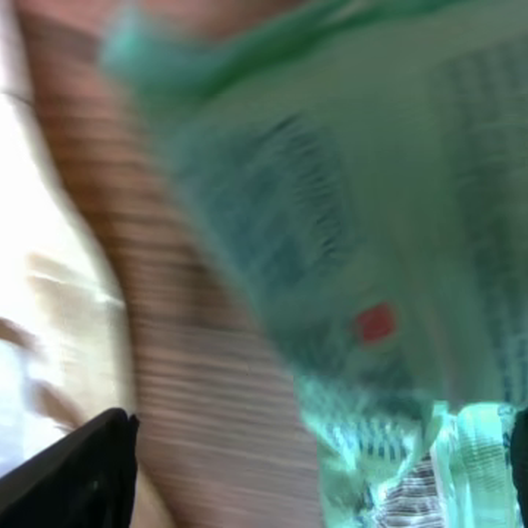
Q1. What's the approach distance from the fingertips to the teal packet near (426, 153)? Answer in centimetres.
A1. 1.8cm

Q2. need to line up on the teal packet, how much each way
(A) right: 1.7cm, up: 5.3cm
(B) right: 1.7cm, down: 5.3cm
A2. (A) right: 1.7cm, up: 5.3cm

